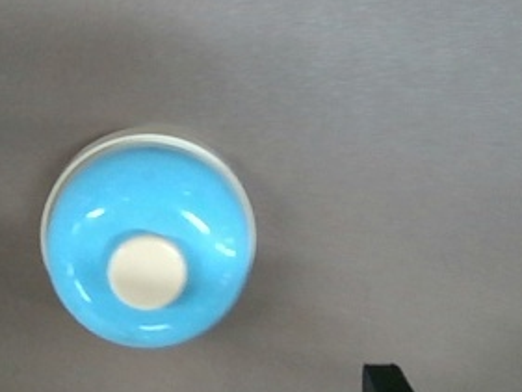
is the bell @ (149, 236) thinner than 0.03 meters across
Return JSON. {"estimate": false}
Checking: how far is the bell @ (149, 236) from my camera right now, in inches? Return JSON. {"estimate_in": 7.4}
